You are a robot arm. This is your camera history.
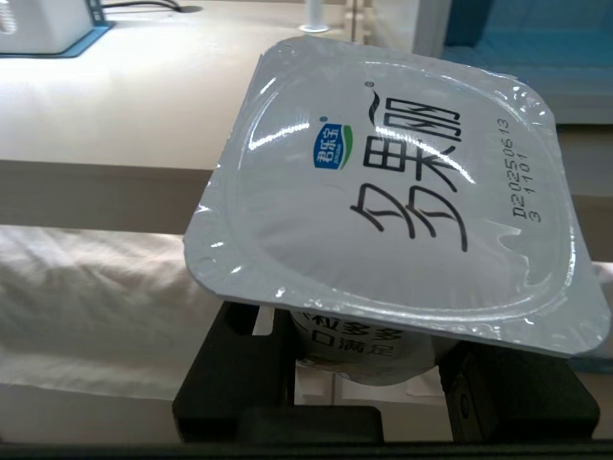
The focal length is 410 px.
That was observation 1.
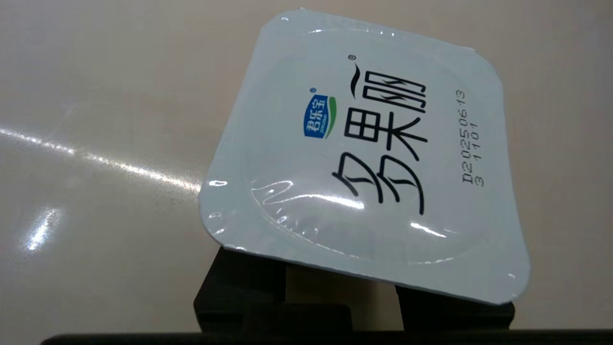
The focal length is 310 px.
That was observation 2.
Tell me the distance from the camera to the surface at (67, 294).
The camera is separated from the surface at (67, 294) by 17.9 centimeters.

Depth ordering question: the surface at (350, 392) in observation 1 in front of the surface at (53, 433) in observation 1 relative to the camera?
Yes

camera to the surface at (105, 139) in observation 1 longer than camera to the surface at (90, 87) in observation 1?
No

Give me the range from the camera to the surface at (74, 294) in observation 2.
Looking through the camera, the surface at (74, 294) in observation 2 is about 17.8 centimeters away.

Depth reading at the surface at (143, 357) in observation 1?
The range from the camera to the surface at (143, 357) in observation 1 is 80.5 centimeters.

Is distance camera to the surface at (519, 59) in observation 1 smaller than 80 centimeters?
Yes

